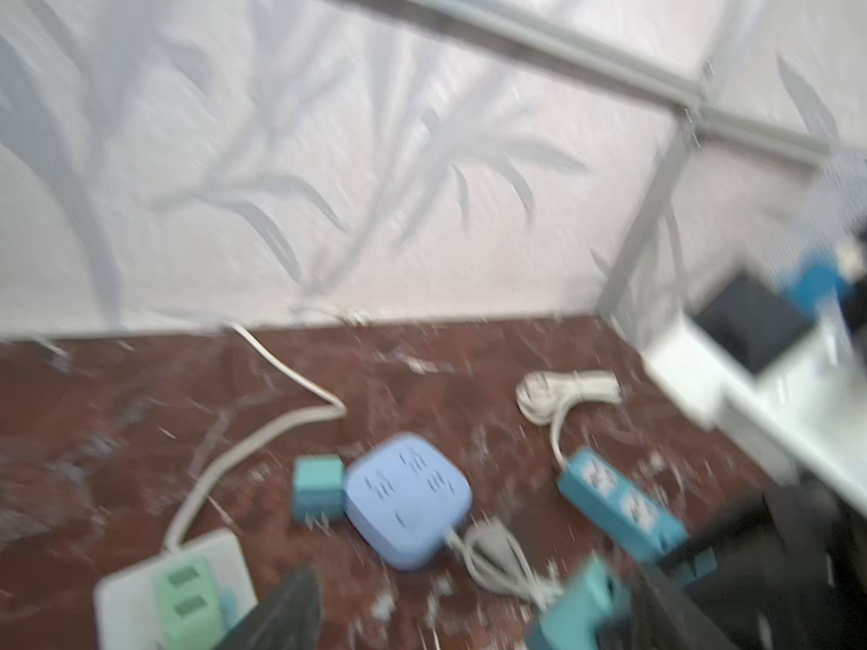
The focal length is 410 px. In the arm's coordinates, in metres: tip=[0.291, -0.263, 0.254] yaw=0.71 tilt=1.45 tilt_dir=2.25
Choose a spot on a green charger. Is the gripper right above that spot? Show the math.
Green charger: at (193, 632)
Spot straight below the gripper: below the image
Gap right in the image ≈ -0.106 m
Gap up in the image ≈ 0.056 m
Image right, in the arm's axes = (cos(yaw), sin(yaw)) = (cos(0.71), sin(0.71)) = (0.758, 0.652)
Image up, in the arm's axes = (-sin(yaw), cos(yaw)) = (-0.652, 0.758)
Move = gap right × image right + gap up × image up = -0.106 × (0.758, 0.652) + 0.056 × (-0.652, 0.758) = (-0.117, -0.027) m
Target = tip + move = (0.291, -0.263) + (-0.117, -0.027) = (0.174, -0.290) m
Distance to move = √((-0.117)² + (-0.027)²) = 0.120 m
Lined up (within 0.02 m)? 0.120 ≥ 0.02, so no
